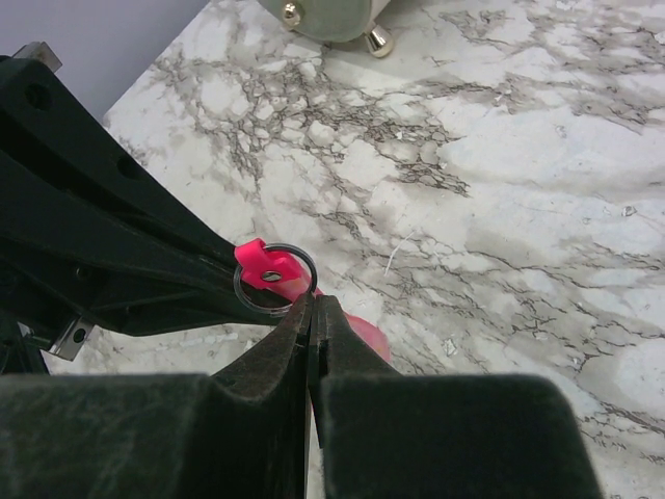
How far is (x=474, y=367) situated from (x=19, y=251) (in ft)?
0.793

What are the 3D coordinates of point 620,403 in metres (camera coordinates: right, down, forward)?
(0.157, 0.083, 0.221)

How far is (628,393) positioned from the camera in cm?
22.2

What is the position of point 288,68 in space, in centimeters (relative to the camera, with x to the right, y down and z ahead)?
(-5.4, -21.3, 47.4)

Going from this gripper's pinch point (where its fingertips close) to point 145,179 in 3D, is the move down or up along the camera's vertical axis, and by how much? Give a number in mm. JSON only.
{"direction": "up", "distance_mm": 44}

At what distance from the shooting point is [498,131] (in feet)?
1.066

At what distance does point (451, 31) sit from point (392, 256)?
0.788 feet

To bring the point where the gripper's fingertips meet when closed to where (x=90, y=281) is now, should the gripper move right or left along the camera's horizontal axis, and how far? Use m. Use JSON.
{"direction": "left", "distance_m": 0.087}

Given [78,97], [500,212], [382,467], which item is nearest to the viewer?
[382,467]

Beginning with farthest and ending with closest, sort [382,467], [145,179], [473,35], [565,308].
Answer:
[473,35] → [565,308] → [145,179] → [382,467]

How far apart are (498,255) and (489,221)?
0.027 m

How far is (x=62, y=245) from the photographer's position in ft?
0.409

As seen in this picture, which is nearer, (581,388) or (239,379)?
(239,379)

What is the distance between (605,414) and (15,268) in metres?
0.283

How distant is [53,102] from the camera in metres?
0.127

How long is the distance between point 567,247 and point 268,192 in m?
0.261

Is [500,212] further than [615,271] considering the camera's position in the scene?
Yes

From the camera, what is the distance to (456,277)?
11.36 inches

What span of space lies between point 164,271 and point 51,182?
1.78 inches

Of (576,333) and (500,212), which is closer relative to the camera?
(576,333)

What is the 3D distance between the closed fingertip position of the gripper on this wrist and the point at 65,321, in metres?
0.105

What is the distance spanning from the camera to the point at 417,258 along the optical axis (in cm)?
30.7

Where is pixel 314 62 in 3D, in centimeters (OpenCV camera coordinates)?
(-2.3, -21.2, 45.8)

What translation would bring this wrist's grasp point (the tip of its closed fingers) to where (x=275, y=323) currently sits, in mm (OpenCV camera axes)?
(-17, 11, 18)

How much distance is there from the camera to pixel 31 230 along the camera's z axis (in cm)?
12.0

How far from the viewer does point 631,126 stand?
11.17 inches

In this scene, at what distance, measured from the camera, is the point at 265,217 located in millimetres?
387
